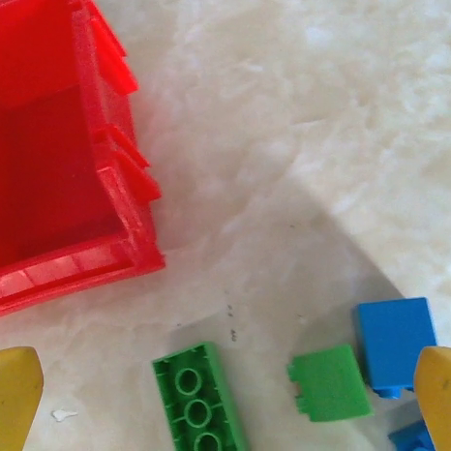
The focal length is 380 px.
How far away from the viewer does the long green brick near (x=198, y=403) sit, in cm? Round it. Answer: about 20 cm
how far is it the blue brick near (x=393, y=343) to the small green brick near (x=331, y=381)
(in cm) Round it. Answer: about 3 cm
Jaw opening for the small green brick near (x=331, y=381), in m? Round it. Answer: about 0.03 m
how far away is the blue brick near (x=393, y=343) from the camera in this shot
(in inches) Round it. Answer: about 7 in
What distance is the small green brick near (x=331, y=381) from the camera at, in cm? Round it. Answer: about 18 cm
